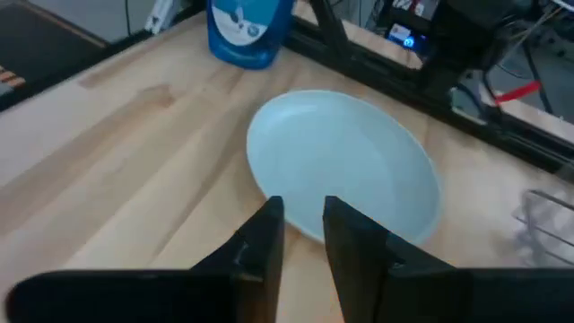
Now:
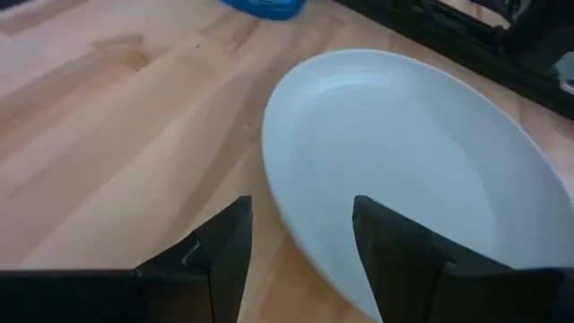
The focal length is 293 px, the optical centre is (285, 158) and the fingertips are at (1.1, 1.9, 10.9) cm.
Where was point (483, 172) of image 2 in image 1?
[390, 164]
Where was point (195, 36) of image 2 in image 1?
[202, 83]
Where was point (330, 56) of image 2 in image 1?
[290, 94]
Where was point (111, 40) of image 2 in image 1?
[149, 88]
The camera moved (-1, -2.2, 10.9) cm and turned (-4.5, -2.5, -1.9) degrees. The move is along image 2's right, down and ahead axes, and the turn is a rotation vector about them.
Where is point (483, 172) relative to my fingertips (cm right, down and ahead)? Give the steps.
Match in image 1: (390, 164)
Lens distortion: small
With the camera's turn undone = (390, 164) rotated by (4.5, 2.5, 1.9) degrees = (405, 145)
Disparity in x = 405 − 483 = -78 px
Pixels from centre = 405 − 285 = 120 px
Depth = (focal length × move right − pixels from centre × move ahead) ÷ disparity = (293 × (-1) − 120 × 10.9) ÷ (-78) = (-293 − 1308) ÷ (-78) = -1601 ÷ (-78) = 20.5 cm
Right of the camera = (x − centre x) × depth ÷ focal length = (483 − 285) × 20.5 ÷ 293 = 13.9 cm
Down from the camera = (y − centre y) × depth ÷ focal length = (172 − 158) × 20.5 ÷ 293 = 1.0 cm
From the fingertips = (right, down, depth) − fingertips = (13.9, 1.0, 20.5) − (1.1, 1.9, 10.9) = (12.8, -0.9, 9.6) cm
Would closing now pinch that exact spot? no
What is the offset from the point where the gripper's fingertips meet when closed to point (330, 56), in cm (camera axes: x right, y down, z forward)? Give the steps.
Match in image 1: (290, 94)
Lens distortion: small, but the point shifts too little to triangulate reliably
Depth ≈ 20.2 cm
Right of the camera = (x − centre x) × depth ÷ focal length = (330 − 285) × 20.2 ÷ 293 = 3.1 cm
Down from the camera = (y − centre y) × depth ÷ focal length = (56 − 158) × 20.2 ÷ 293 = -7.0 cm
From the fingertips = (right, down, depth) − fingertips = (3.1, -7.0, 20.2) − (1.1, 1.9, 10.9) = (2.0, -8.9, 9.3) cm
Would closing now pinch that exact spot? no
